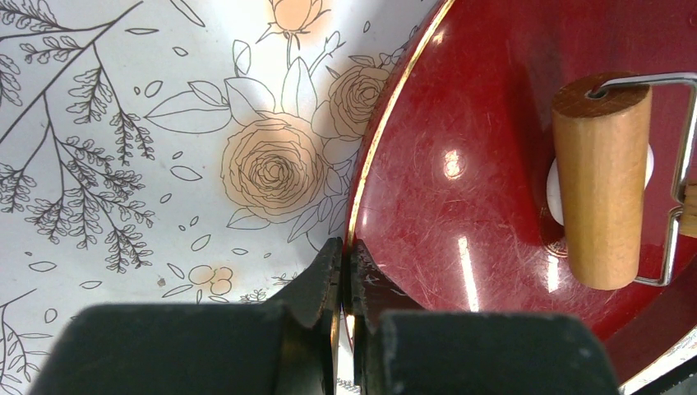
**What distance separates the surface at 13,141 from the camera, in metres? Tell me briefly.**
Approximately 0.103 m.

**Range to the surface at 517,72, in metres? Tell me briefly.**
Around 0.141 m.

**Which sits further from the lens, the surface at 528,299 or the surface at 229,36? Tell me briefly.**
Looks like the surface at 528,299.

**Give the 3D distance separating the surface at 13,141 and the surface at 387,127. In metres, please. Tell me briefly.**
Around 0.116 m, point to point.

**Give me the depth of the surface at 186,234. In metres, please. Tell me briefly.**
0.131 m, roughly.

**In the actual world, the surface at 186,234 is how far from the surface at 229,36, in metres? Tell me briefly.**
About 0.071 m, straight-line.

**How far back from the lens is the surface at 387,127, in metres? Tell me briefly.**
Maybe 0.129 m.

